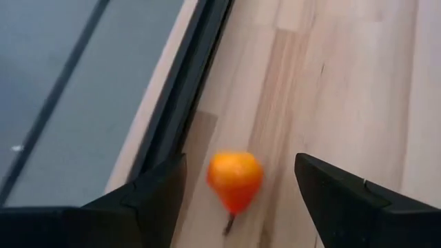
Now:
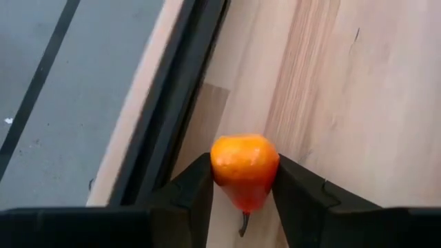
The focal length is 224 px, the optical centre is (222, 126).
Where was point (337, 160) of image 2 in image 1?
hidden
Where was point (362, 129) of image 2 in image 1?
[329, 146]
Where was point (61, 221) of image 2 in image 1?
on the gripper
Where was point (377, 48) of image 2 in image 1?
[339, 80]
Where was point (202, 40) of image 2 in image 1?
[195, 75]
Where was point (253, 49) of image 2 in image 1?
[237, 81]
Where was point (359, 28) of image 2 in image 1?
[324, 64]
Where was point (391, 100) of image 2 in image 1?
[353, 122]
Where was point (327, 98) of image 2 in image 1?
[299, 121]
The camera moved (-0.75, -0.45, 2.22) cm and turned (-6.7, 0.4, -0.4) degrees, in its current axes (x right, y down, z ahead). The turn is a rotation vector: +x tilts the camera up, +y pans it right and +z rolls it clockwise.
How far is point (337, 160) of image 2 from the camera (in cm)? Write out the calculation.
In image 1: hidden, so can't triangulate
Depth by eye ~ 11.0 cm
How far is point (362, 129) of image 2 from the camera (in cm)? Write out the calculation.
In image 1: (329, 146)
Lens distortion: small
With the camera's turn undone = (329, 146) rotated by (6.7, -0.4, 0.4) degrees = (327, 120)
Shift in x = 327 - 362 = -35 px
Pixels from centre = 327 - 222 = 105 px
Depth = (focal length * move right - pixels from centre * move ahead) / shift = (224 * (-0.75) - 105 * 2.22) / (-35) = (-168 - 233.1) / (-35) = -401.1 / (-35) = 11.5 cm
